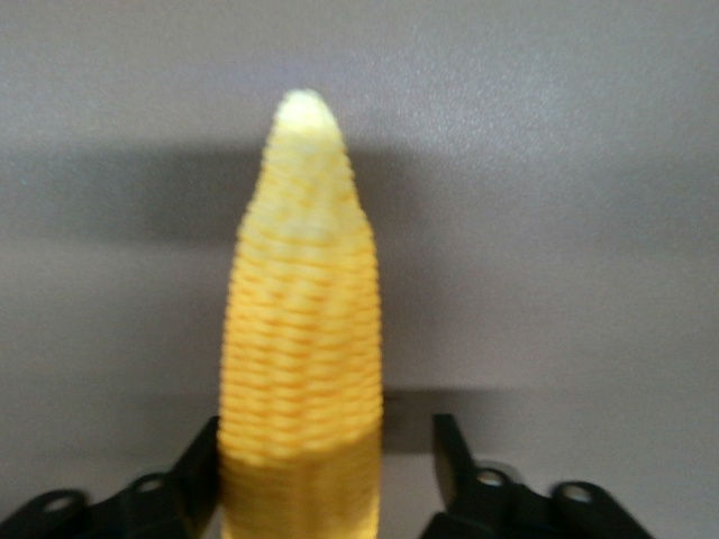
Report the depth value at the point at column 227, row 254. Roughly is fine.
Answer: 14 cm
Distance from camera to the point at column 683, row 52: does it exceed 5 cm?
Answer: yep
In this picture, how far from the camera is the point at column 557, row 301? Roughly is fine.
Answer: 14 cm
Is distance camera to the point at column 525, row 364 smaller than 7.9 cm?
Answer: nope
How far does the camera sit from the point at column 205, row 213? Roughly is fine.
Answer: 13 cm
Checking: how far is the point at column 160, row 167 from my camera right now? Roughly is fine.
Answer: 13 cm
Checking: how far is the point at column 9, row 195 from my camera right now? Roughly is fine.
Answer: 13 cm
